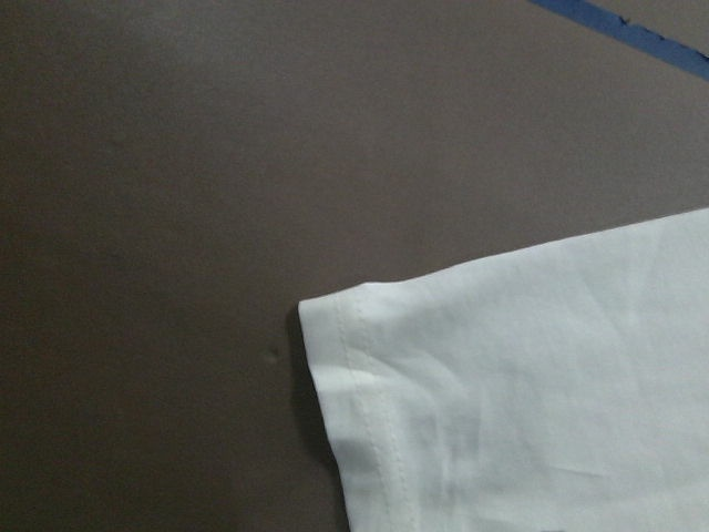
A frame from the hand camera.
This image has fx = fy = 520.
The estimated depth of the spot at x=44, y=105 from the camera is eighteen centimetres.
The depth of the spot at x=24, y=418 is sixteen centimetres.
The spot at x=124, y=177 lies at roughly seventeen centimetres from the camera.
